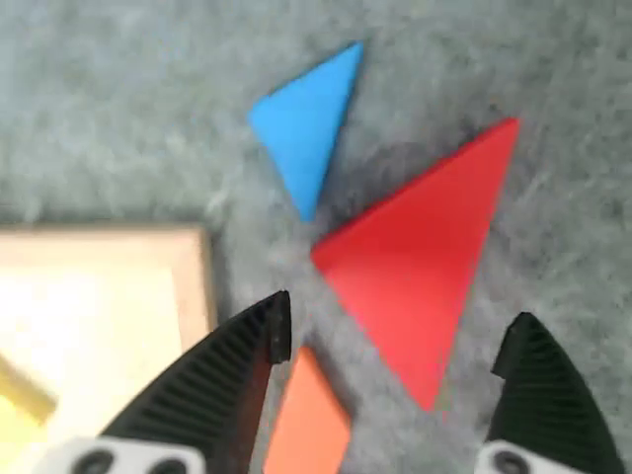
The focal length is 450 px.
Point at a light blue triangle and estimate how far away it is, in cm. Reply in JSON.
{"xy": [306, 122], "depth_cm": 12.5}
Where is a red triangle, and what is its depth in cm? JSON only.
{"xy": [416, 262], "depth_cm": 13.7}
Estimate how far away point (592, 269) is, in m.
0.145
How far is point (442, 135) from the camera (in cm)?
13.4
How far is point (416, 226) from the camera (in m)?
0.133
